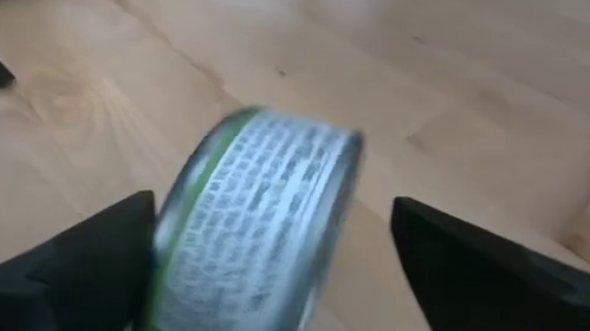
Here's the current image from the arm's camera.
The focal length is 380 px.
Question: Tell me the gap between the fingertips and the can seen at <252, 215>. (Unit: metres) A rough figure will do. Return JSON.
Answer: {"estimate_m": 0.03}

